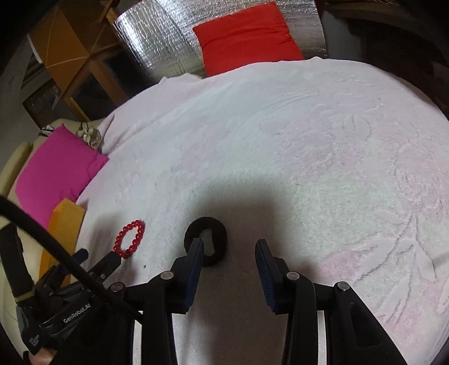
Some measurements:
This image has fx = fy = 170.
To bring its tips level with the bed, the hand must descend 1.8 cm.
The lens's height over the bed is 13.7 cm.
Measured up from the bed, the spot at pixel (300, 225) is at 0.0 cm.
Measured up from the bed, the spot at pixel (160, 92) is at 5.0 cm.
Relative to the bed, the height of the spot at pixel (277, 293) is 5.0 cm.
